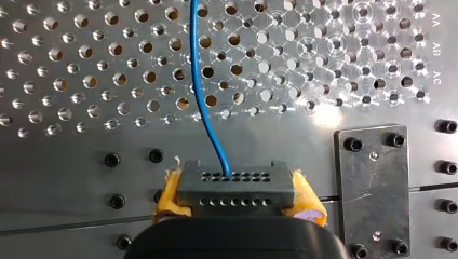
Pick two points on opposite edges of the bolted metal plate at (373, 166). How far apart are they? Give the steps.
Actual size ~ 4.8 cm
Opposite edges: (341, 191), (407, 191)
Size in the image = 407 - 341 = 66 px
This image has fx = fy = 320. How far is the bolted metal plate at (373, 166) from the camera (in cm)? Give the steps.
Distance from the camera = focal length * actual size / size in the image = 320 * 4.8 / 66 = 23.3 cm
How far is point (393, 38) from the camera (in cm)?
23.0
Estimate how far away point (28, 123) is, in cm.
22.3
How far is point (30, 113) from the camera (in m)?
0.22
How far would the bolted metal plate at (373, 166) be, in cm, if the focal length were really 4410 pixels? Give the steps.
Distance from the camera = focal length * actual size / size in the image = 4410 * 4.8 / 66 = 320.7 cm
